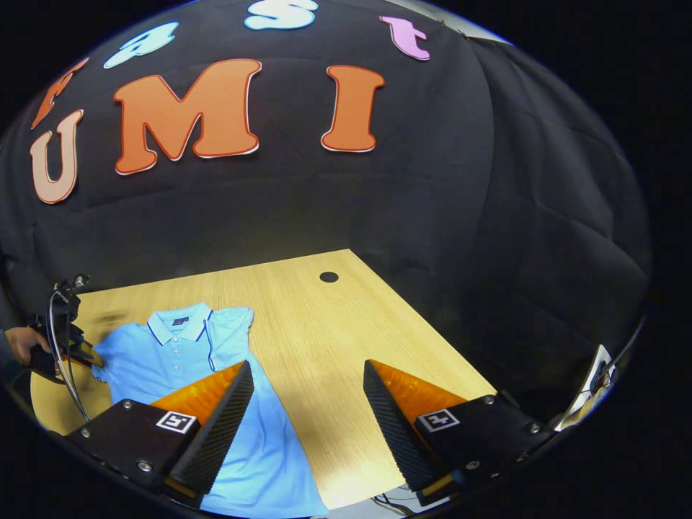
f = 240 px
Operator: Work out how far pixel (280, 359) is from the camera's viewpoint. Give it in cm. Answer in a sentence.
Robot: It's about 37.6 centimetres away.
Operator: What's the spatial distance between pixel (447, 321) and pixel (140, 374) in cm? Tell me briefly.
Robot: 96.2 centimetres or so.
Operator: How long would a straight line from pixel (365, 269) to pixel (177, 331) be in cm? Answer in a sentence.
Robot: That's roughly 54.8 centimetres.
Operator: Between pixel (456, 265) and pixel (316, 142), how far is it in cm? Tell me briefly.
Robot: About 60.6 centimetres apart.
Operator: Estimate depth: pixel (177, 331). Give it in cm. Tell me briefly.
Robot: Estimated at 37.8 centimetres.
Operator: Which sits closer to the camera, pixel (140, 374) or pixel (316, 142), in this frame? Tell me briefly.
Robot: Pixel (140, 374).
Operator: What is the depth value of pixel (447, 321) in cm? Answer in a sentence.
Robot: The camera is 81.6 centimetres from pixel (447, 321).
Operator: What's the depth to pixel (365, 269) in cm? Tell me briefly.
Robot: Close to 70.6 centimetres.
